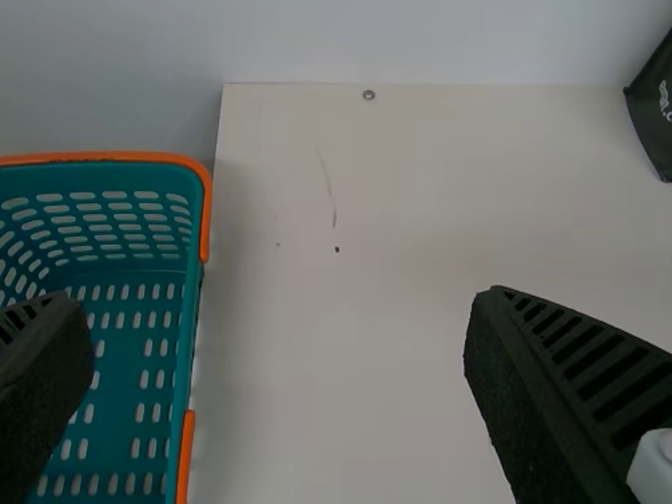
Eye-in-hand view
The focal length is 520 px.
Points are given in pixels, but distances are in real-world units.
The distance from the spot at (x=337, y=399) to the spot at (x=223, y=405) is 95 millimetres.
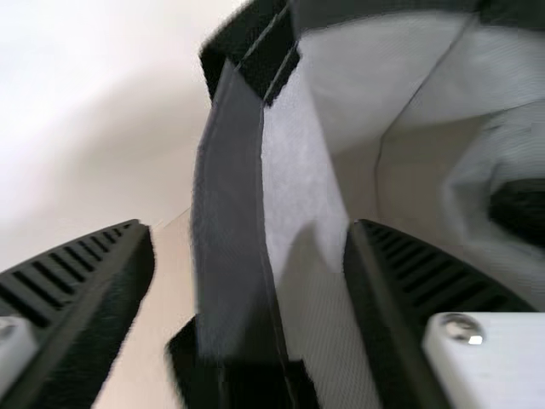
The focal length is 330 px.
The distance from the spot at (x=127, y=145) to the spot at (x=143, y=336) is 215 millimetres.
